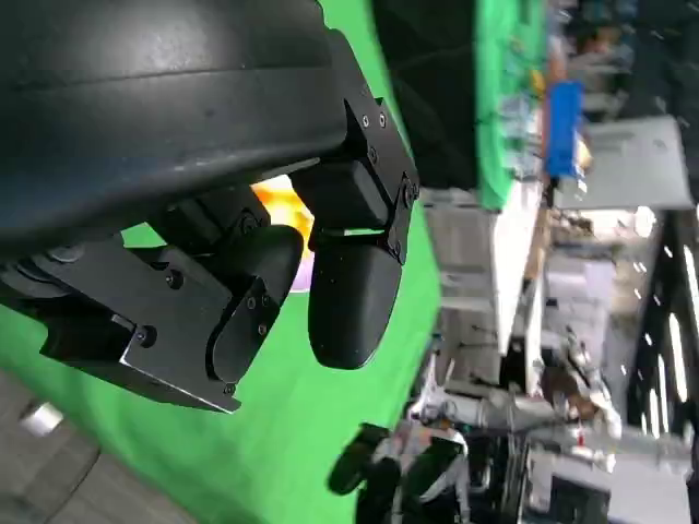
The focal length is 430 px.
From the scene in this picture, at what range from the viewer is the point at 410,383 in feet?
2.769

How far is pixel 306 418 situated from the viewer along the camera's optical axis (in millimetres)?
528

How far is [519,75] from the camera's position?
1.168 meters

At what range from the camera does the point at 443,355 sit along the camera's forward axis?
3.661m

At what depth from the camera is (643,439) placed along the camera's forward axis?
2739 millimetres

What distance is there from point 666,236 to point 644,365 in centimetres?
122.9

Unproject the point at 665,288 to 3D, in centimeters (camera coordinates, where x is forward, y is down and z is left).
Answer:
(387.9, 23.2, -282.8)

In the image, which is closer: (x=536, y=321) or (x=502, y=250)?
(x=502, y=250)

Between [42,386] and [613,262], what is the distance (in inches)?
184.41

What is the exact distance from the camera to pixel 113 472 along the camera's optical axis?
1.045 m

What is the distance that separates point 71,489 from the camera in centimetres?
96.3

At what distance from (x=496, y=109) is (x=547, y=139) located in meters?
0.205

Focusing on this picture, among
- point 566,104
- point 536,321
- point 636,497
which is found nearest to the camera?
point 566,104

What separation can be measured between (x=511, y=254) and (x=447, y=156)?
1.981 feet

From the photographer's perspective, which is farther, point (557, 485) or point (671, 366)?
point (671, 366)

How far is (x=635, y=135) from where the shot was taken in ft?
5.062

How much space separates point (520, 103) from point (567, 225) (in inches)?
146.88

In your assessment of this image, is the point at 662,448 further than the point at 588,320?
No

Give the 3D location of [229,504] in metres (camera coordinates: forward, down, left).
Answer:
(0.416, 0.237, 0.122)

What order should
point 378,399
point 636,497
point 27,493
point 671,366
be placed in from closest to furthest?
point 378,399 → point 27,493 → point 636,497 → point 671,366

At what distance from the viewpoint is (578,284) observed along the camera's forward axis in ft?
14.036

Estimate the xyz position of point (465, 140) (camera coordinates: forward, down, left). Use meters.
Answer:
(1.080, -0.311, -0.277)

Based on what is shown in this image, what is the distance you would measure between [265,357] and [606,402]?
2.940m
